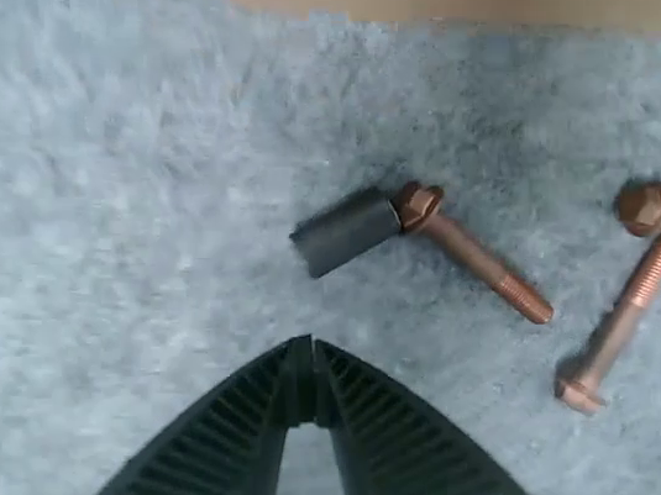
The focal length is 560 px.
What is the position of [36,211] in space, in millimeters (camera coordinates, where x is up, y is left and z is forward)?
(11, 94, 182)

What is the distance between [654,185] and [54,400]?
0.223m

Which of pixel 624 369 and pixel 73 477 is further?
pixel 624 369

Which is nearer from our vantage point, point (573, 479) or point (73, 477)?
point (73, 477)

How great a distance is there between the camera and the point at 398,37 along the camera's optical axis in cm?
19.0

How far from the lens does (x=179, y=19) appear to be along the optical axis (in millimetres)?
179

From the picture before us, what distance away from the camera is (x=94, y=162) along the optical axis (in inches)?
7.17

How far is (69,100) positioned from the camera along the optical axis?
0.584 feet

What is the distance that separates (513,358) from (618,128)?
0.311 ft

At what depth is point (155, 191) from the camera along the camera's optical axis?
0.610ft

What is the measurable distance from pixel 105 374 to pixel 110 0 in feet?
0.398

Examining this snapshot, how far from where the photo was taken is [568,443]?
0.225 metres

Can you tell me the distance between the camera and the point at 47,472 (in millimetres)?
196

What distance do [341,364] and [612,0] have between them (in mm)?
130

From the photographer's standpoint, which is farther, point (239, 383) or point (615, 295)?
point (615, 295)

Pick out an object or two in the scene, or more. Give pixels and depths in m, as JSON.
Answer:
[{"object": "copper bolt", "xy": [472, 261], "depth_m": 0.196}, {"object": "black sleeve", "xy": [347, 230], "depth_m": 0.181}]

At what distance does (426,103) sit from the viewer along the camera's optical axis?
194 mm

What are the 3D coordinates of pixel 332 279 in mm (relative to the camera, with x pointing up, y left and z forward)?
(-12, -1, 199)
